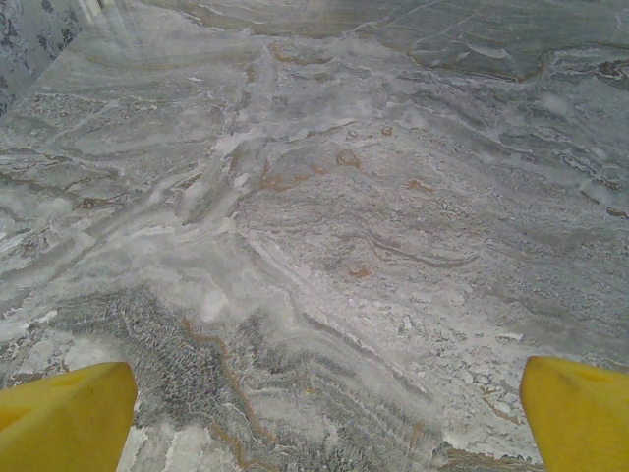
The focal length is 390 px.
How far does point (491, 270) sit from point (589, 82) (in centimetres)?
17.8

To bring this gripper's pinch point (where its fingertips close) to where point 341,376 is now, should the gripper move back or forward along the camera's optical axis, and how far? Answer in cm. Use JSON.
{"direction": "forward", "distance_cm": 5.5}

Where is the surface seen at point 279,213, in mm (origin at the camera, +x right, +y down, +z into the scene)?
(-20, -12, 198)

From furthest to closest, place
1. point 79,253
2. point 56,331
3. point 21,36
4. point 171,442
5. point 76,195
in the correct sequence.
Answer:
point 21,36, point 76,195, point 79,253, point 56,331, point 171,442

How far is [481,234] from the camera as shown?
0.18 m

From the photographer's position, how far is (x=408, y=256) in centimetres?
18.0

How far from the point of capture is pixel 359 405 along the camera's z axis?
0.14 metres

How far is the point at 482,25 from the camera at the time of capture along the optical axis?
30.9 centimetres

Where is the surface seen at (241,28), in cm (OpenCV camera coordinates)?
(-6.6, -17.6, 32.2)

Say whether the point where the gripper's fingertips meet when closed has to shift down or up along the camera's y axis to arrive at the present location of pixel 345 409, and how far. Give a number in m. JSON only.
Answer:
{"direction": "down", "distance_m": 0.028}

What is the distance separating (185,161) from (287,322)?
0.396 feet

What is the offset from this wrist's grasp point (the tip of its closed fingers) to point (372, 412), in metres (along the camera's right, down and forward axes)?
(0.018, 0.029, 0.047)

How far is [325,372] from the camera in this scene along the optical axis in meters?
0.15

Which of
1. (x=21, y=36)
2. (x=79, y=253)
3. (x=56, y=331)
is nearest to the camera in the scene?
(x=56, y=331)

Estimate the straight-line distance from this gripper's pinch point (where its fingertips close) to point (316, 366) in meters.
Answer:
0.06

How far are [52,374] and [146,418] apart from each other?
4.6cm

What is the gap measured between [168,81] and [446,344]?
25.6 centimetres

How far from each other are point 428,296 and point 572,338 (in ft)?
0.19

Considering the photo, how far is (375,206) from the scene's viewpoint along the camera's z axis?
19.9 cm

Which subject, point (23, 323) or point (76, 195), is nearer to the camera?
point (23, 323)

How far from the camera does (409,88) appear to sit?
0.26 m

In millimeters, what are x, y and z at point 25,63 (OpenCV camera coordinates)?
(-249, -147, 323)

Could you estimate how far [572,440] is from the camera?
7.5 centimetres

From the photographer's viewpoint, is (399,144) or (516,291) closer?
(516,291)

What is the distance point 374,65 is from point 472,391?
228 mm

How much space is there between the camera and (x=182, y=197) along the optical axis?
208 millimetres
